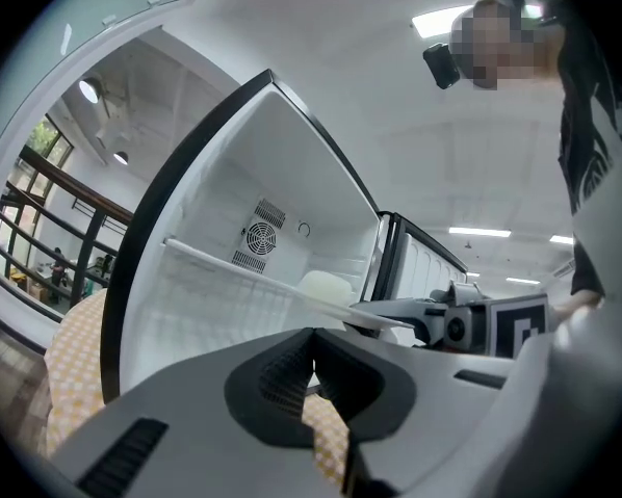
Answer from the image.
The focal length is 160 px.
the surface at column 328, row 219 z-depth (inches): 18
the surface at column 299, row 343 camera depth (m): 0.09
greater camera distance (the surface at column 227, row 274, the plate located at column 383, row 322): surface at column 227, row 274
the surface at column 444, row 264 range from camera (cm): 41
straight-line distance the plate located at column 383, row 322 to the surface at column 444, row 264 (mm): 441
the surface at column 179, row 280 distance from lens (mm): 264
